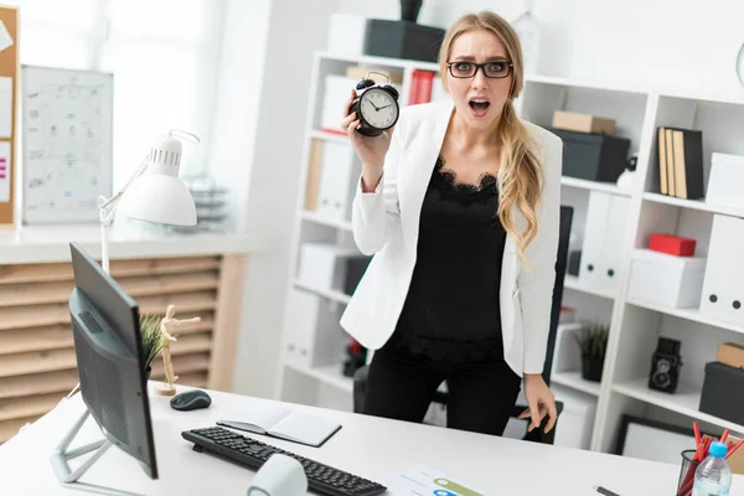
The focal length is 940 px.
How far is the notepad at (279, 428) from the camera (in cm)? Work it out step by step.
Edge pixels: (217, 422), (341, 427)
Real size ≈ 26.8 cm
Size in pixels = √((341 − 217)² + (427 − 422)²) = 124 px
Depth = focal length × real size / size in pixels = 940 × 26.8 / 124 = 203.2 cm
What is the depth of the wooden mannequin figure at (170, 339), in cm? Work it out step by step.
Edge pixels: (186, 317), (160, 394)
Real size ≈ 18.8 cm
Size in pixels = √((186 − 160)² + (394 − 317)²) = 81 px
Depth = focal length × real size / size in pixels = 940 × 18.8 / 81 = 218.2 cm
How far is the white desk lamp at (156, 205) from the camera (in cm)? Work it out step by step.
Edge pixels: (195, 134), (109, 274)
Real size ≈ 33.5 cm
Size in pixels = √((195 − 109)² + (274 − 134)²) = 164 px
Depth = focal length × real size / size in pixels = 940 × 33.5 / 164 = 192.0 cm
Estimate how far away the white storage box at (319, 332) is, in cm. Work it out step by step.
Edge pixels: (307, 290), (307, 367)
Real size ≈ 32.4 cm
Size in pixels = 367 − 290 = 77 px
Depth = focal length × real size / size in pixels = 940 × 32.4 / 77 = 395.5 cm
